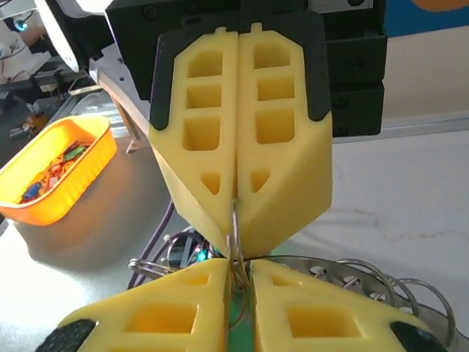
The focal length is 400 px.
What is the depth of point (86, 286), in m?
0.56
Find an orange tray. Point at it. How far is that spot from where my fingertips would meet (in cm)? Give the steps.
Where the fingertips would meet: at (241, 277), depth ≈ 9.4 cm
Orange tray: at (5, 190), depth ≈ 72.1 cm
Forward = object depth - fingertip depth = 72.1 - 9.4 = 62.7 cm
Right of the fingertips ≈ -42.2 cm
Down from the fingertips ≈ 6.7 cm
Straight-line distance = √(forward² + right² + down²) = √(62.7² + (-42.2)² + 6.7²) = 75.9 cm
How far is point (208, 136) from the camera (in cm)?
10.9
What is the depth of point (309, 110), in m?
0.10
